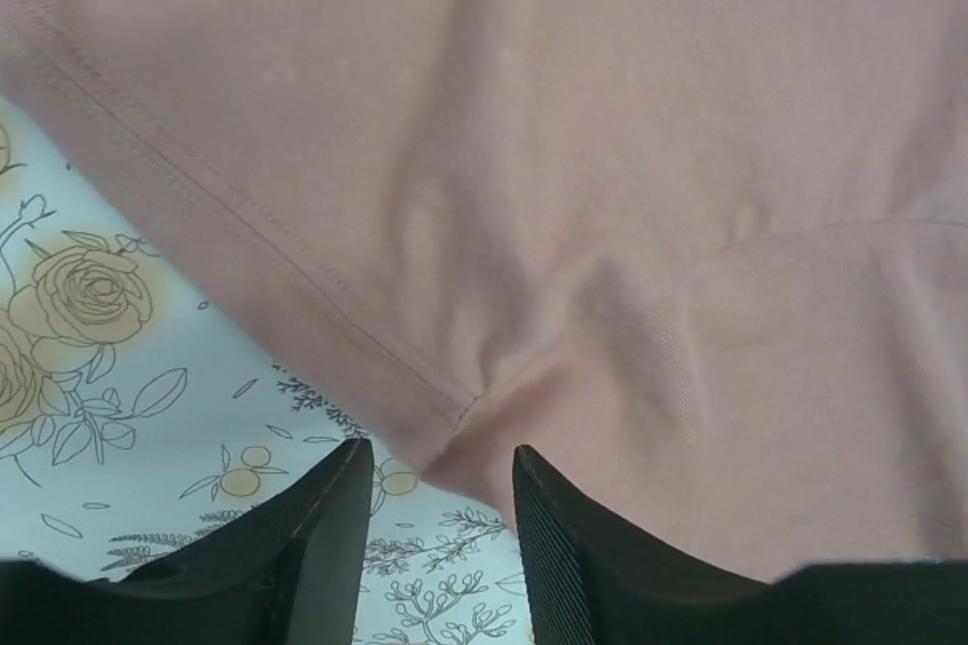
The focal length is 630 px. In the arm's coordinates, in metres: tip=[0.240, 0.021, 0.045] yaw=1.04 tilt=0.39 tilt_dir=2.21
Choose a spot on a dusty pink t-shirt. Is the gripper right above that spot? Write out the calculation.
Dusty pink t-shirt: at (664, 231)
Where the gripper would land: (422, 391)
Error right in the image ≈ 0.065 m
Error up in the image ≈ 0.042 m
Image right, in the arm's axes = (cos(yaw), sin(yaw)) = (cos(1.04), sin(1.04)) = (0.506, 0.862)
Image up, in the arm's axes = (-sin(yaw), cos(yaw)) = (-0.862, 0.506)
Move = error right * image right + error up * image up = 0.065 * (0.506, 0.862) + 0.042 * (-0.862, 0.506) = (-0.003, 0.077) m
New position = tip + move = (0.240, 0.021) + (-0.003, 0.077) = (0.237, 0.098) m
Distance to move = sqrt((-0.003)^2 + 0.077^2) = 0.077 m
Lined up (within 0.02 m)? 0.077 >= 0.02, so no
